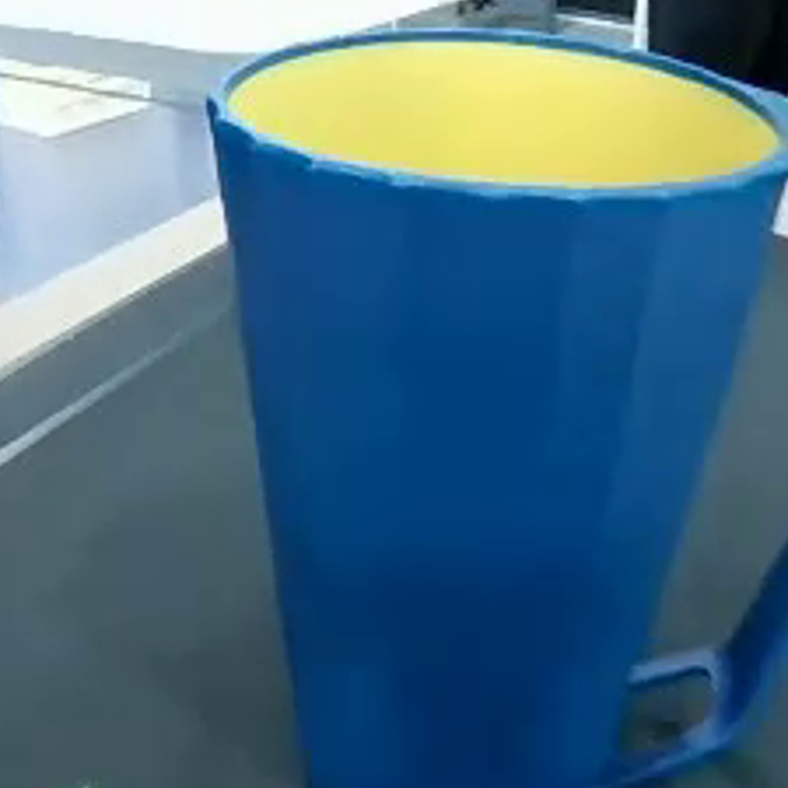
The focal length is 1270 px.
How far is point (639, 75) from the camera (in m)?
0.19
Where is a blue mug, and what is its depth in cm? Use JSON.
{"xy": [499, 232], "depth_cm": 13.8}
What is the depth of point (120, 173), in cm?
288.2
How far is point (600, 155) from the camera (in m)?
0.19
